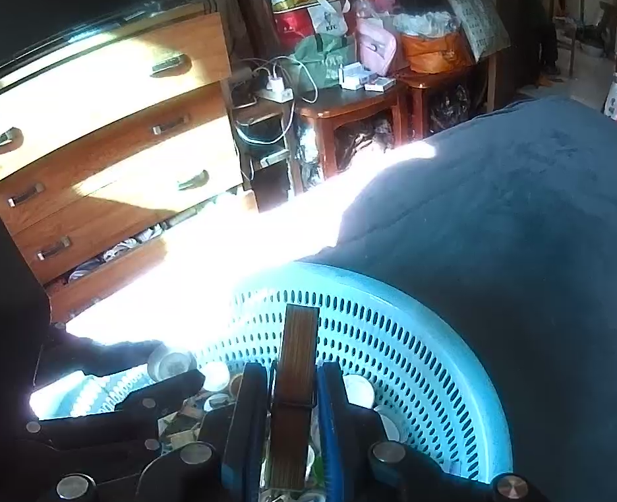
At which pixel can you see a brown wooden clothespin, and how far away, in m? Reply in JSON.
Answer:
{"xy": [296, 385], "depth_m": 0.120}

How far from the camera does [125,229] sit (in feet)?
3.481

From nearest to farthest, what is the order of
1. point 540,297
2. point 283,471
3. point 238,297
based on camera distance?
point 283,471, point 238,297, point 540,297

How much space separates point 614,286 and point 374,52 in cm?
118.8

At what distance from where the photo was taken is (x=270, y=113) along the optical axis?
1.196 m

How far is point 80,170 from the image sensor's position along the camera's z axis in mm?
901

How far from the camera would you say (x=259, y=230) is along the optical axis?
595 millimetres

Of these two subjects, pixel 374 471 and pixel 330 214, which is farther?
pixel 330 214

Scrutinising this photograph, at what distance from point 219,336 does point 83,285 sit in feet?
2.623

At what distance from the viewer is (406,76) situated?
1.357 m

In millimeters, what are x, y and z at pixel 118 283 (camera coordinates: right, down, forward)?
(-543, 89, 1069)

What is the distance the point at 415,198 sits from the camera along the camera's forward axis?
622 mm

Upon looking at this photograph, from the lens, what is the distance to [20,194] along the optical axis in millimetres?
814

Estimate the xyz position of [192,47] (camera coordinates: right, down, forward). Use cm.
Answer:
(-27.5, -49.5, 86.5)

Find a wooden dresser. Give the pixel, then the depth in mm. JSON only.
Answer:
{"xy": [95, 154], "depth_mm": 907}

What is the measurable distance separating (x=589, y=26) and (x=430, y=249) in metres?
4.120

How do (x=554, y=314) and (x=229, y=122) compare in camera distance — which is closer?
(x=554, y=314)

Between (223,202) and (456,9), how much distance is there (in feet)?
4.030

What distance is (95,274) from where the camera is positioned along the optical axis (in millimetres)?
1013
